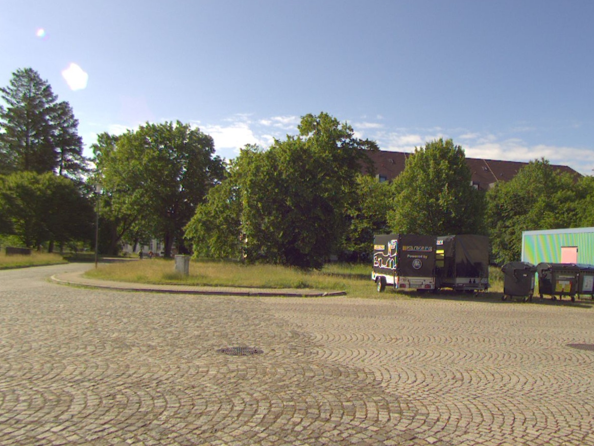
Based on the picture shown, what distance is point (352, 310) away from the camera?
13260 mm

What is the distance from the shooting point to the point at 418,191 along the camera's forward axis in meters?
45.6

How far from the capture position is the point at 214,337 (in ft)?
27.7

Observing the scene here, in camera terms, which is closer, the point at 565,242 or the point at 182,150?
the point at 565,242

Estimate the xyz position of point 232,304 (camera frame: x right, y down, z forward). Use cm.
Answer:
(-179, 218, 1394)

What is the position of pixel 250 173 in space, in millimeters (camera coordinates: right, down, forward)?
(-3448, -3526, 37665)

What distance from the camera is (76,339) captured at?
315 inches

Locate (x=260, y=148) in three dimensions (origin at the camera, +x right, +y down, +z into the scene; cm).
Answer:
(-301, -588, 4210)

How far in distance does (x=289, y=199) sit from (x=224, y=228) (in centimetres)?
999

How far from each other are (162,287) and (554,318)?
13.9 m

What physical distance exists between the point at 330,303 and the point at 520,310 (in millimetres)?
5568

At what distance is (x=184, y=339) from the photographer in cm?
835

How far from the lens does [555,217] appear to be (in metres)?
59.8

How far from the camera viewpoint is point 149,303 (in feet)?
43.7

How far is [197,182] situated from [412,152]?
28217 mm

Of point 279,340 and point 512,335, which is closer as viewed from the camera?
point 279,340

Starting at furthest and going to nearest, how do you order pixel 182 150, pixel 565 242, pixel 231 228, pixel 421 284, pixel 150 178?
pixel 182 150 > pixel 150 178 > pixel 231 228 > pixel 565 242 > pixel 421 284

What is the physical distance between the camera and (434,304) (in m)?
15.1

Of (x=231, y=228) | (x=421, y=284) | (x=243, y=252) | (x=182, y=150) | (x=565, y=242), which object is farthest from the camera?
(x=182, y=150)

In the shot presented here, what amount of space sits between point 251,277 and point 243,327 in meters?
11.6

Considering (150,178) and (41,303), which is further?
(150,178)

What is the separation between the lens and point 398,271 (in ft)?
63.5

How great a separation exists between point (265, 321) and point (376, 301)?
608 cm
